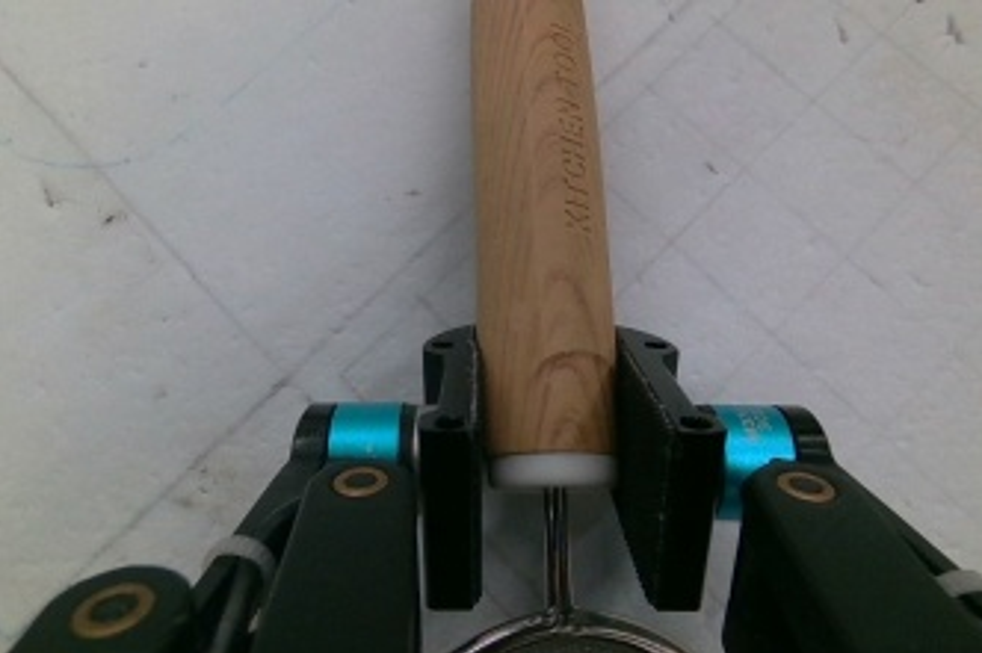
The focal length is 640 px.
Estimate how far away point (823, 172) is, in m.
0.118
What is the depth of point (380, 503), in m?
0.065
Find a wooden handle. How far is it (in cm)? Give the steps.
Pixel: (545, 288)
Opposite edges: (480, 245), (604, 241)
Size in pixels = √((604 − 480)² + (245 − 241)²) = 124 px
Actual size ≈ 1.7 cm
Distance from the camera = focal length × actual size / size in pixels = 640 × 1.7 / 124 = 8.8 cm
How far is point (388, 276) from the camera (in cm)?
11.8
